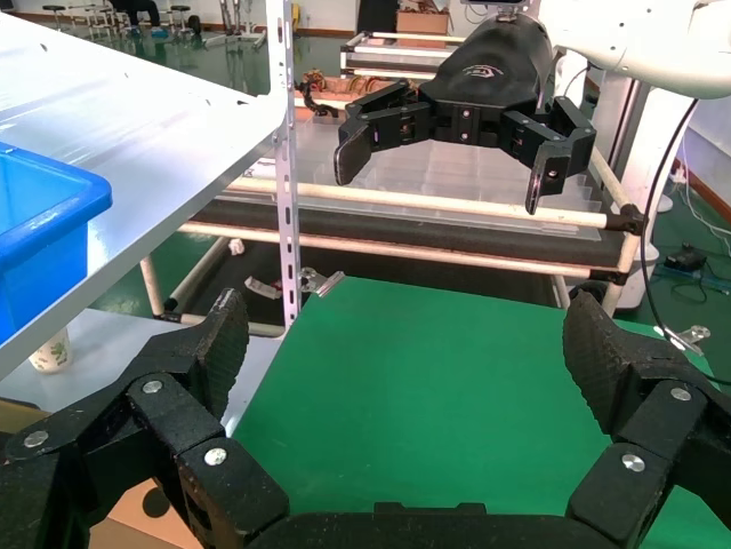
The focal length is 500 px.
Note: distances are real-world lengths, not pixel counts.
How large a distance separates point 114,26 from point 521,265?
5384mm

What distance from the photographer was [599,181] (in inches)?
48.66

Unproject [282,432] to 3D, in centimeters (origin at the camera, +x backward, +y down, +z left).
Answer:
(-59.4, 18.9, 9.8)

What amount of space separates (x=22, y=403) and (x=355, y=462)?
54.9 centimetres

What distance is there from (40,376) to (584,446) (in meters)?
0.832

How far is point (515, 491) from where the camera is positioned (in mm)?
537

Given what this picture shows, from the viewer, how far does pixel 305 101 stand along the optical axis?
1.751 metres

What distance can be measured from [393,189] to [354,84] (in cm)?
102.4

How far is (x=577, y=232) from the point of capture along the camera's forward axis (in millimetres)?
1082

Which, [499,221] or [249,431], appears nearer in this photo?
[249,431]

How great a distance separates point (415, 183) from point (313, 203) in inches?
10.40

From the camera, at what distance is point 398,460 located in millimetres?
566

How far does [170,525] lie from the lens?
1.360 ft

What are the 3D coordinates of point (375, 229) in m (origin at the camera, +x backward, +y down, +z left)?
(-1.130, -0.102, -0.023)

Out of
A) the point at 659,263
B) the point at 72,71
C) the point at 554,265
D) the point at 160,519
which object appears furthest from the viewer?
the point at 659,263

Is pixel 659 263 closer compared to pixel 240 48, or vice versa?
pixel 659 263

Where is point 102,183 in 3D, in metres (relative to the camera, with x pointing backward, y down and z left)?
(-0.310, -0.056, 0.162)

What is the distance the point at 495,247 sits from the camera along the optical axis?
43.00 inches

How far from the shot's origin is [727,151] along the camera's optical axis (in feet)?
11.229

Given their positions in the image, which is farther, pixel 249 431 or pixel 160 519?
pixel 249 431

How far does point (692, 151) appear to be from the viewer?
12.660ft

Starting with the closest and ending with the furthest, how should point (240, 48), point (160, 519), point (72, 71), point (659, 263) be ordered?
point (160, 519)
point (72, 71)
point (659, 263)
point (240, 48)

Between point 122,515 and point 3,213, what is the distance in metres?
0.262
